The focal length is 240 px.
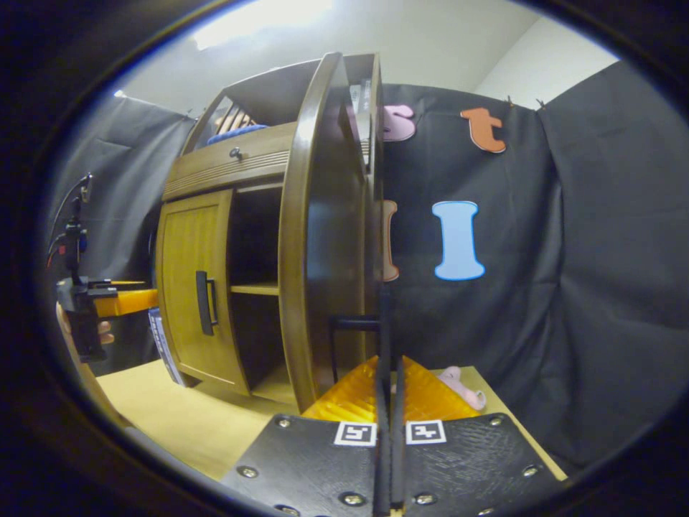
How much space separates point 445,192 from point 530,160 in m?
0.425

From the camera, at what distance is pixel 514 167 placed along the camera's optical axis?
2.030 feet

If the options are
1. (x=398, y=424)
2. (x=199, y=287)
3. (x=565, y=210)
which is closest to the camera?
(x=398, y=424)

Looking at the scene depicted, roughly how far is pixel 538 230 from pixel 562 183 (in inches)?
10.60

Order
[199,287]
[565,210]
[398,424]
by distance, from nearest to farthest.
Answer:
[398,424], [199,287], [565,210]

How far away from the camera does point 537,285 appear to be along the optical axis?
1.915 feet

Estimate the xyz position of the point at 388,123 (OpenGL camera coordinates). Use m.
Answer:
(0.137, 0.575, -0.719)

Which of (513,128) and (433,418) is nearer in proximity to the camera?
(433,418)

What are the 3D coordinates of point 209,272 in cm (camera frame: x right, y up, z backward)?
(-27.4, -2.9, -40.8)

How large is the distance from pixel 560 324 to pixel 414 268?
2.033 feet

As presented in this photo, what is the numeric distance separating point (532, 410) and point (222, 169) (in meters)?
1.375

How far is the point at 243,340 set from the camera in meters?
0.441

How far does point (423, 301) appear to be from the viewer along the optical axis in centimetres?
67.8

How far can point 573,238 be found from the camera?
49.5cm

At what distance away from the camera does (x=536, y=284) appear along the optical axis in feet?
1.919

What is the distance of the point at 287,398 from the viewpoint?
41.5cm

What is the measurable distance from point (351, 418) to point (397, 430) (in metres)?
0.020

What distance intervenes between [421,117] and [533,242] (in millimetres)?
685

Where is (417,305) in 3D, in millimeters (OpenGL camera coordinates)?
(225, -169, -682)

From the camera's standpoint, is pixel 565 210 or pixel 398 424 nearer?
pixel 398 424

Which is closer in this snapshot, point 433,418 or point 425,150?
point 433,418

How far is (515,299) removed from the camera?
1.993 feet

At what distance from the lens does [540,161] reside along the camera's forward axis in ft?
1.912
